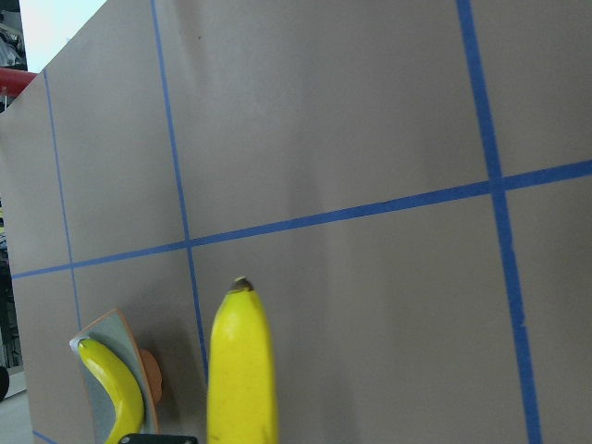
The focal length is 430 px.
What's nearer the camera in this picture, the spot at (509, 51) or the spot at (370, 393)?
=> The spot at (509, 51)
How long would a straight line from the spot at (154, 148) to the spot at (341, 175) be? Write numbers in words.
=> Thirty-three centimetres
Give the depth of the spot at (93, 123) relative to the camera. Write numbers in words.
=> Seventy-three centimetres
Where along the depth axis is the spot at (414, 339), counting from the camera? Write numbers in words.
=> Thirty-seven centimetres
Which object lies further away from the lens, the spot at (341, 175) or the spot at (549, 428)?
=> The spot at (341, 175)
In this image, is the spot at (154, 148) over 40 centimetres away from the camera? Reply YES or NO.
=> YES
